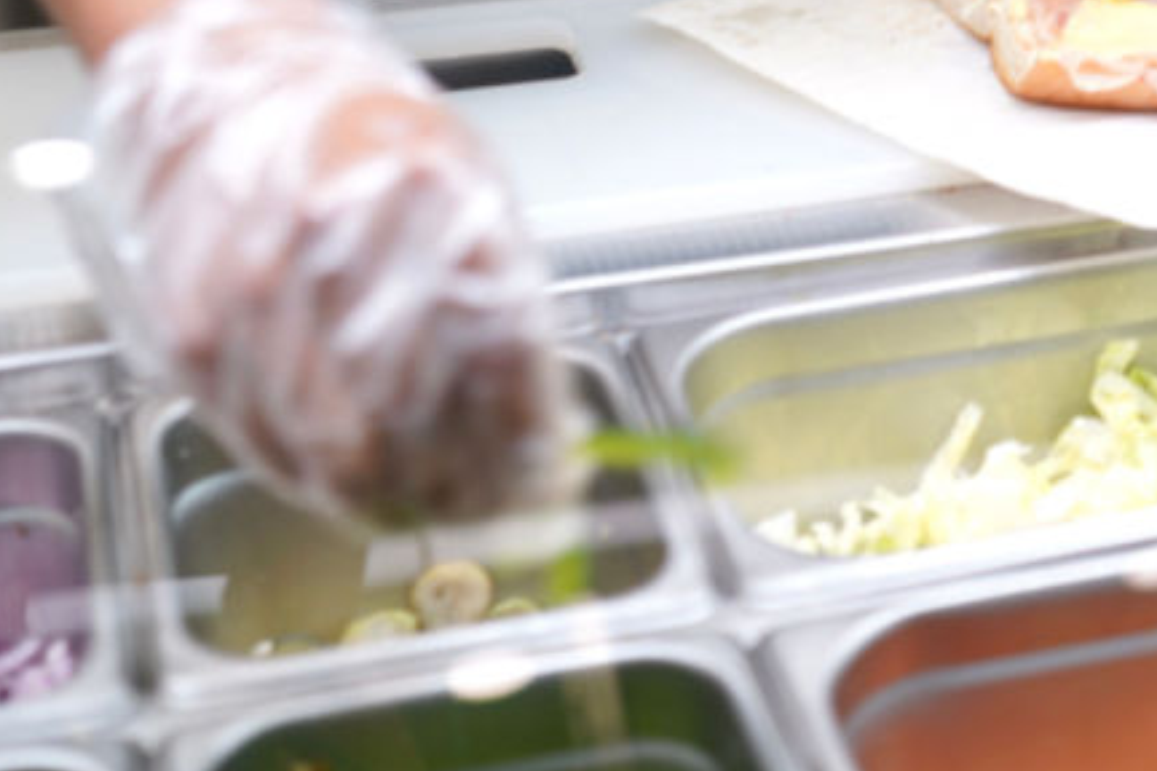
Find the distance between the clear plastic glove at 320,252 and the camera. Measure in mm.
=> 806 mm
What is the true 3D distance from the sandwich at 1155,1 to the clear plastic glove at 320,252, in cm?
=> 47.4 cm
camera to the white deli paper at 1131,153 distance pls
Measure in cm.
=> 116.0 cm
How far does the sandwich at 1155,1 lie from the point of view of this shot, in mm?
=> 1214 mm
